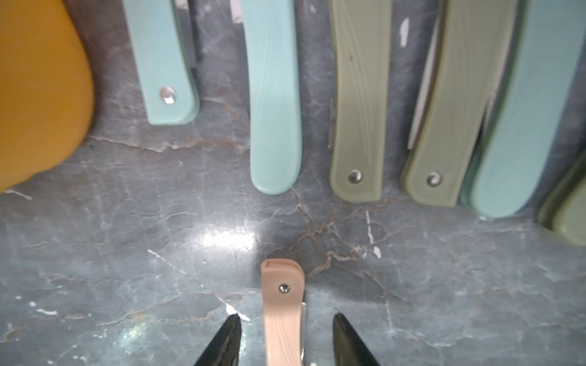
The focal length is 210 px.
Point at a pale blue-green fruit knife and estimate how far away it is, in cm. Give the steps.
Location: (157, 19)
Endpoints: (136, 65), (194, 54)
Span in pixels = √((194 − 136)² + (65 − 54)²) = 59 px
Actual span ≈ 2.5 cm
Distance from the camera = focal length × actual span ÷ span in pixels = 210 × 2.5 ÷ 59 = 8.9 cm
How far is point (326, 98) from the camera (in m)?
0.090
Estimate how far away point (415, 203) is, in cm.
9.9
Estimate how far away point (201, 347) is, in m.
0.131
